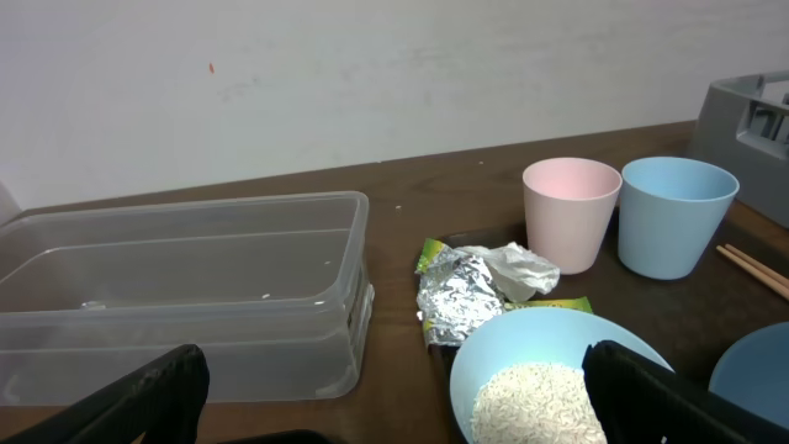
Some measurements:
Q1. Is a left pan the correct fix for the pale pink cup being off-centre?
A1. no

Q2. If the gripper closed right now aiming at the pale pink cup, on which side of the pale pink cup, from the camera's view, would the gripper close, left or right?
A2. left

